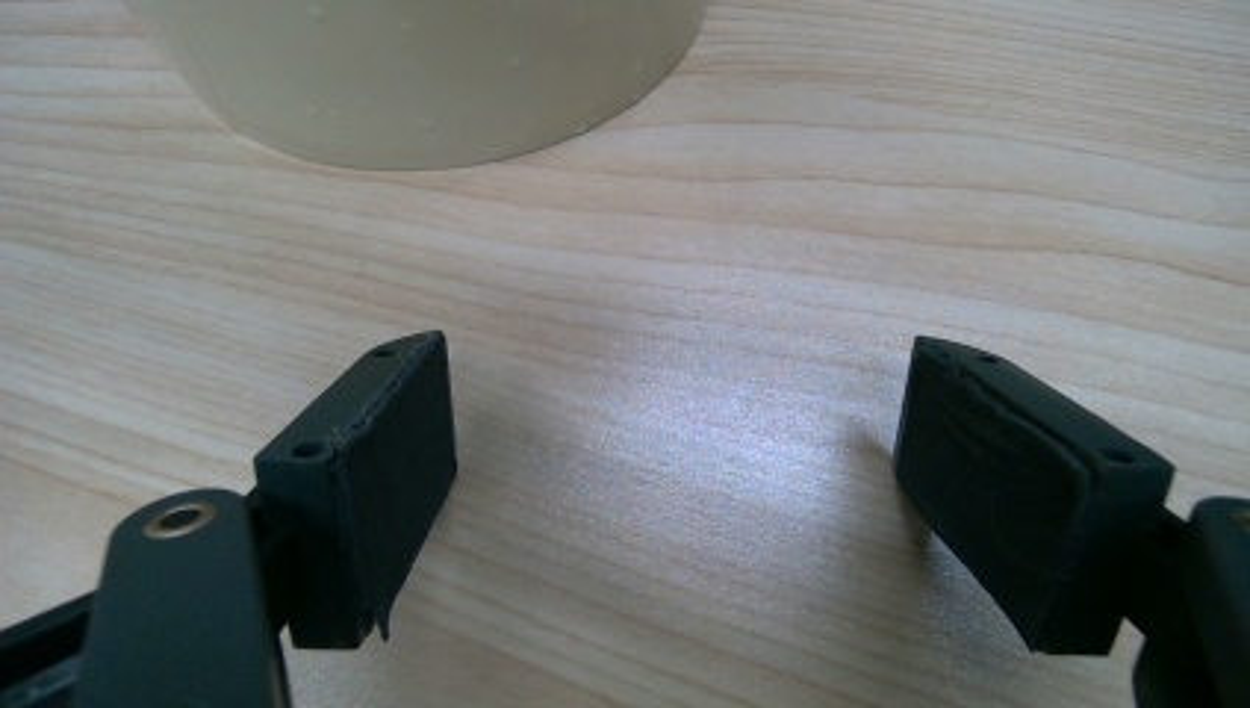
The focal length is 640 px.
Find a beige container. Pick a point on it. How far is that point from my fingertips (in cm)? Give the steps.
Where the fingertips would meet: pixel (674, 391), depth ≈ 11.2 cm
Beige container: pixel (378, 84), depth ≈ 11.3 cm
Ahead = object depth − fingertip depth = 11.3 − 11.2 = 0.1 cm
Right of the fingertips ≈ -5.2 cm
Down from the fingertips ≈ -5.4 cm
Total distance = √(ahead² + right² + down²) = √(0.1² + (-5.2)² + (-5.4)²) = 7.5 cm
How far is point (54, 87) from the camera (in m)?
0.144
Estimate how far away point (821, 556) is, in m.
0.097
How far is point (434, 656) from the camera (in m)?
0.090
